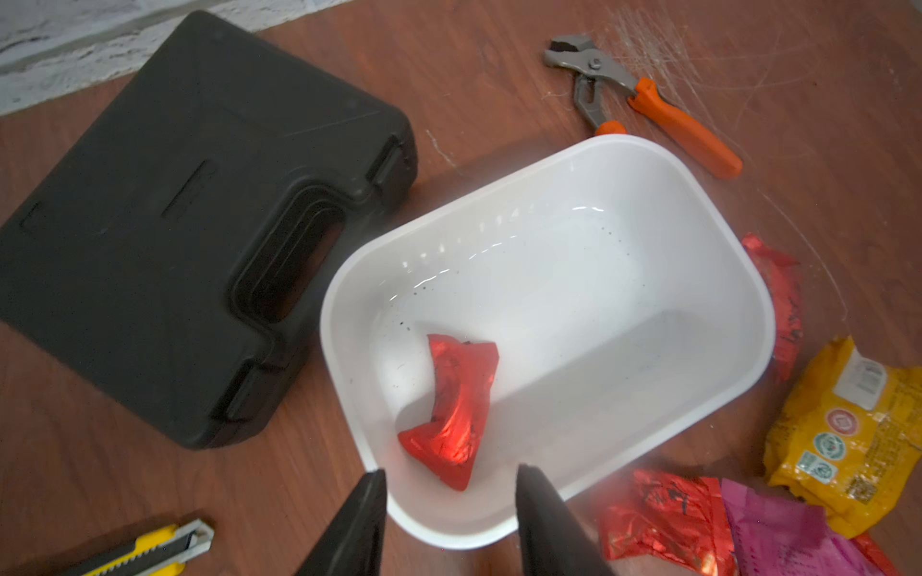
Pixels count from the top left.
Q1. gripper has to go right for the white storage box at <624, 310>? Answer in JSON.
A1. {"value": true}

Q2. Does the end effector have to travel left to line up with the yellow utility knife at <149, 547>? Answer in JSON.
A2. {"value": true}

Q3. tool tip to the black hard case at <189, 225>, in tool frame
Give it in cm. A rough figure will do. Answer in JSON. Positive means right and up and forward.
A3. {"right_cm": -17, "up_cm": 3, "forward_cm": 14}

